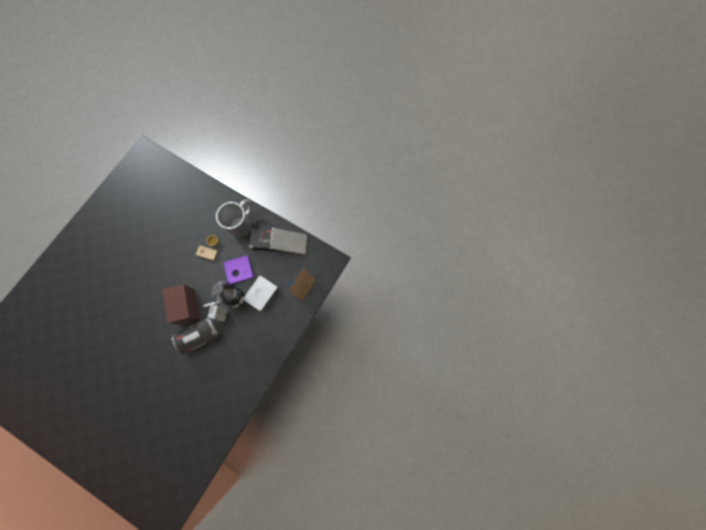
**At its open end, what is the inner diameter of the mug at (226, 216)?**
80mm

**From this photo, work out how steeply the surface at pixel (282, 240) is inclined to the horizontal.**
25 deg

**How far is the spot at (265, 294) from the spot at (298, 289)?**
105mm

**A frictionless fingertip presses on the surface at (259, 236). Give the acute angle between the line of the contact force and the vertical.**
0 deg

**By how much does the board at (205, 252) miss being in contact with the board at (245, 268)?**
37mm

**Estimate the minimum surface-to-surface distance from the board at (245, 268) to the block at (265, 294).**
24mm

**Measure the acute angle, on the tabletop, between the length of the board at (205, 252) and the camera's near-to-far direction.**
75 deg

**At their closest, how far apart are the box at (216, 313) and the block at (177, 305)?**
59mm

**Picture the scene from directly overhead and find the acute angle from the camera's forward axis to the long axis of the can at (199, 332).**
62 deg

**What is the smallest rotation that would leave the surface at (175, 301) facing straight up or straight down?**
0 deg

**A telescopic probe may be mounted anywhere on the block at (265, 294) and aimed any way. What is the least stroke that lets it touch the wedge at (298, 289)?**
47mm

